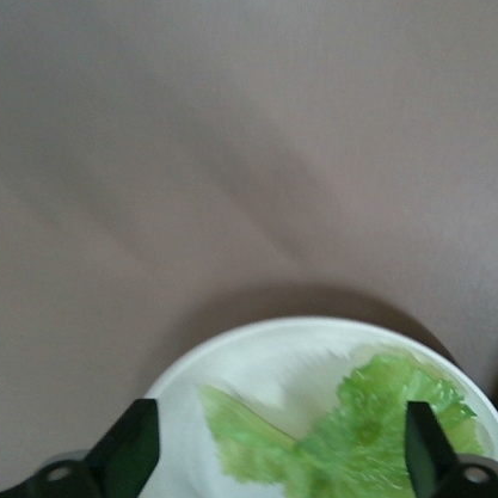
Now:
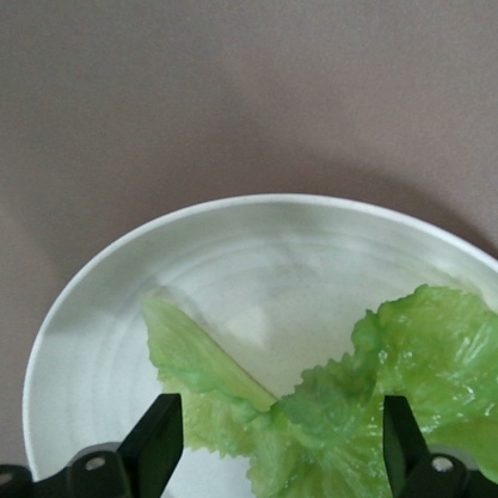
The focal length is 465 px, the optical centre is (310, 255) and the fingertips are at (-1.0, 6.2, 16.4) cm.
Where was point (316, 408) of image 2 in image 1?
[322, 442]
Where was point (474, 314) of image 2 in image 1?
[407, 371]
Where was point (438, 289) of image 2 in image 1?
[385, 357]
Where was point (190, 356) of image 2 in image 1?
[235, 422]
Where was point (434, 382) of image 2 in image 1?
[392, 413]
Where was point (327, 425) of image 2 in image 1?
[331, 452]
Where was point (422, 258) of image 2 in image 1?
[371, 339]
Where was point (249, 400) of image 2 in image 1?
[278, 445]
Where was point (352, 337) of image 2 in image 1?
[337, 394]
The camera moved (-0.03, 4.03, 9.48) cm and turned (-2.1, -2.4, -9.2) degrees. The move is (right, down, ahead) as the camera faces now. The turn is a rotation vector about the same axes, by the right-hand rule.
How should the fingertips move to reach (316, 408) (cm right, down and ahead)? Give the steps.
In image 1: (322, 442)
Lens distortion: small
Without the rotation = (322, 442) rotated by (2.1, 2.4, 9.2) degrees = (313, 424)
Shift in y = 424 - 408 = 16 px
Pixels from centre = 424 - 255 = 169 px
Depth = (focal length * move down - pixels from centre * move ahead) / shift = (465 * 4.03 - 169 * 9.48) / 16 = (1873.95 - 1602.12) / 16 = 271.83 / 16 = 17.0 cm
Right of the camera = (x - centre x) * depth / focal length = (316 - 310) * 17.0 / 465 = 0.2 cm
Down from the camera = (y - centre y) * depth / focal length = (408 - 255) * 17.0 / 465 = 5.6 cm
Offset = (right, down, depth) - fingertips = (0.2, 5.6, 17.0) - (-1.0, 6.2, 16.4) = (1.2, -0.6, 0.6) cm
Would closing now pinch that exact spot? maybe
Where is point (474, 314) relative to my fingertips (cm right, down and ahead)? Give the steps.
In image 1: (407, 371)
Lens distortion: small
Without the rotation = (407, 371) rotated by (2.1, 2.4, 9.2) degrees = (408, 370)
Shift in x = 408 - 474 = -66 px
Pixels from centre = 408 - 310 = 98 px
Depth = (focal length * move right - pixels from centre * move ahead) / shift = (465 * (-0.03) - 98 * 9.48) / (-66) = (-13.95 - 929.04) / (-66) = -942.99 / (-66) = 14.3 cm
Right of the camera = (x - centre x) * depth / focal length = (474 - 310) * 14.3 / 465 = 5.0 cm
Down from the camera = (y - centre y) * depth / focal length = (314 - 255) * 14.3 / 465 = 1.8 cm
Offset = (right, down, depth) - fingertips = (5.0, 1.8, 14.3) - (-1.0, 6.2, 16.4) = (6.0, -4.4, -2.1) cm
Would closing now pinch that exact spot? no
